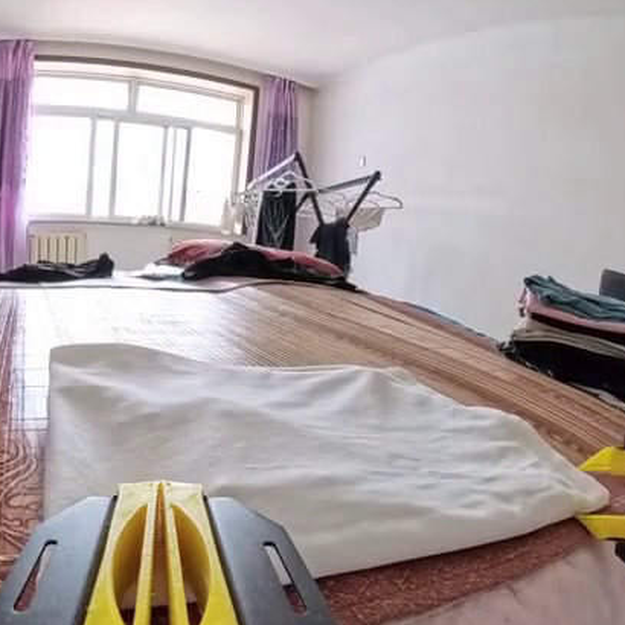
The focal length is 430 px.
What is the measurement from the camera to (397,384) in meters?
0.672

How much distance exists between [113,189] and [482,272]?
4457 millimetres

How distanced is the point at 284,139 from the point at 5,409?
6496mm

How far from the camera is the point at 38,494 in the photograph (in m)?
0.243

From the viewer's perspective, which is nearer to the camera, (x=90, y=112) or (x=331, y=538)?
(x=331, y=538)

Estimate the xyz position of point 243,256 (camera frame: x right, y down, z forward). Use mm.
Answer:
(-330, -281, 2204)

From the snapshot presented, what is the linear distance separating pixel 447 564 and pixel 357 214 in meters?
4.647

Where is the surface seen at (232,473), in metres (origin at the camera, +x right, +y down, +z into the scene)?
(-0.055, 0.113, 0.292)

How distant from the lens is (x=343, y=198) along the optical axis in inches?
188.44

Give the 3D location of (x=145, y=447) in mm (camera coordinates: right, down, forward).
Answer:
(-129, 101, 307)

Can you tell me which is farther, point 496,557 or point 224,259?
point 224,259

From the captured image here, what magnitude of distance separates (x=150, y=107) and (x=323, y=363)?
601.6cm

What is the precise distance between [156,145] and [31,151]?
164.7 cm

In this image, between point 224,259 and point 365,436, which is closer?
point 365,436

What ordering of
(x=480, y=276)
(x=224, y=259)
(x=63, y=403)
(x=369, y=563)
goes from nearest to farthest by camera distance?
1. (x=369, y=563)
2. (x=63, y=403)
3. (x=224, y=259)
4. (x=480, y=276)

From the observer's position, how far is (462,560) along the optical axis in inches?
11.70

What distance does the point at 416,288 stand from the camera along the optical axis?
14.871 ft

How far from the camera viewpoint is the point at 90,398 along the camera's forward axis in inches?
14.55

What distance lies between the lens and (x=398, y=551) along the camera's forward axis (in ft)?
0.860

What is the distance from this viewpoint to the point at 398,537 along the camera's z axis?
270 mm

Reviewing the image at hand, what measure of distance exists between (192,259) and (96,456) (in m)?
2.349

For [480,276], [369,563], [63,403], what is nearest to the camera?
[369,563]

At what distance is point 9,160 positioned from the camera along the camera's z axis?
442.5 centimetres
